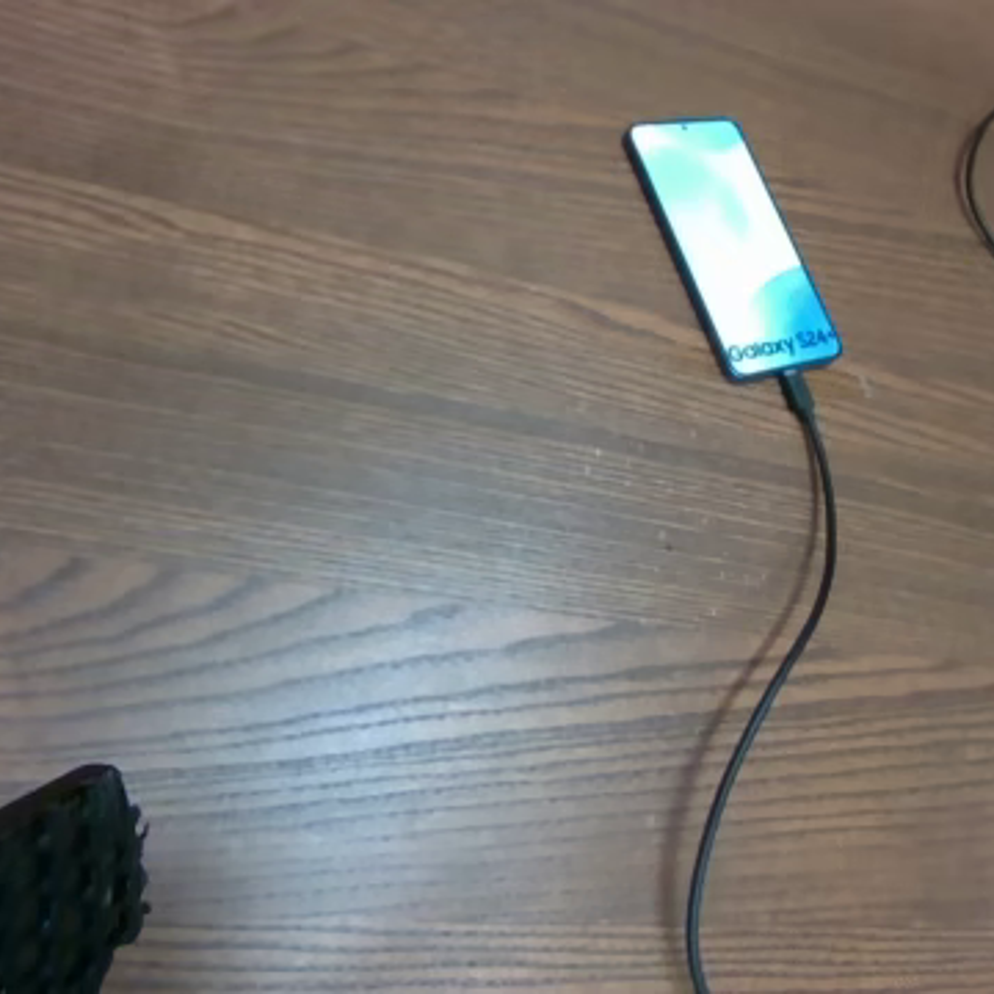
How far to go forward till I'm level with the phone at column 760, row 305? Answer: 40.0 cm
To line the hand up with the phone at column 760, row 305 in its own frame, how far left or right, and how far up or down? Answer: right 10.2 cm; down 4.4 cm
